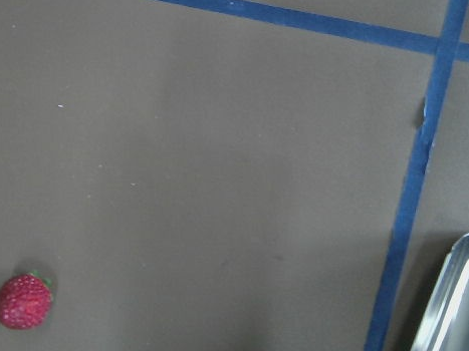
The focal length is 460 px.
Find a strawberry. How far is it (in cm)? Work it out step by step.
Pixel: (25, 297)
Opposite edges: (24, 274), (24, 328)
Span in pixels = 328 − 274 = 54 px
Actual span ≈ 3.0 cm
Depth = focal length × actual span ÷ span in pixels = 460 × 3.0 ÷ 54 = 25.6 cm
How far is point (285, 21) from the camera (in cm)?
26.8
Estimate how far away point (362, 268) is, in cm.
26.3
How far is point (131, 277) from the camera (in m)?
0.283
